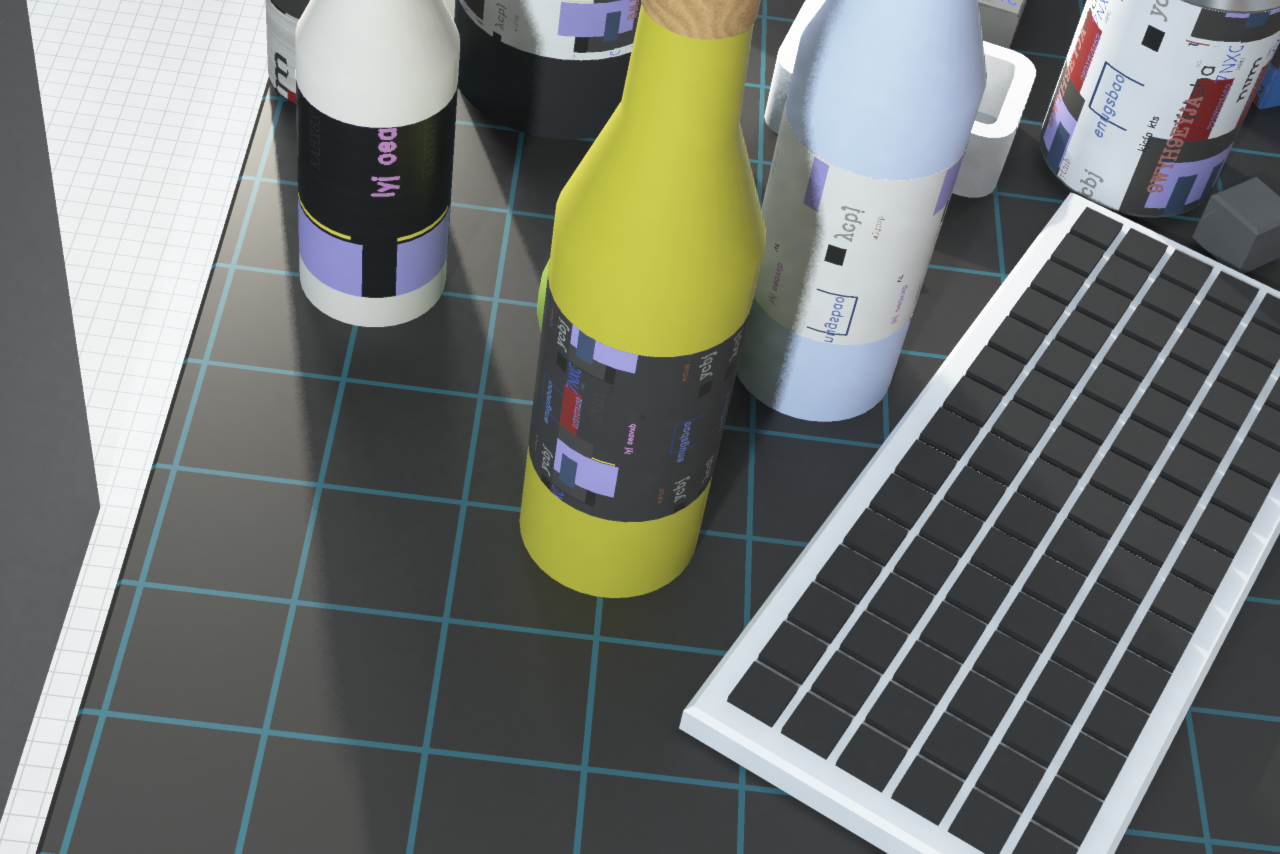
In this picture, how far from the camera is the keyboard at pixel (1026,561)?
63.5 cm.
Work out how far the block at pixel (1242,226) is from the camera's viewpoint.
75.1 cm.
What's the depth of the surface at (338,786) in this frame?
56.9 cm.
Give the depth of the surface at (319,147) relative to the camera.
63.6 cm.
From the camera, how far is the surface at (1212,503)?
66.5 cm.
